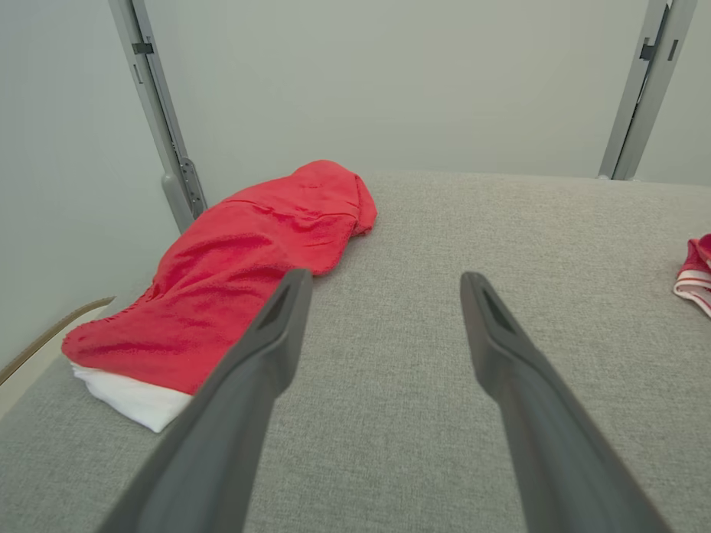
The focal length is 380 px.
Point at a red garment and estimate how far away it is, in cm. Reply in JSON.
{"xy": [202, 303], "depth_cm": 23.6}
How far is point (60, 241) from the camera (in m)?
0.57
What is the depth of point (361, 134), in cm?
82.4
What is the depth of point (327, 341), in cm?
24.7
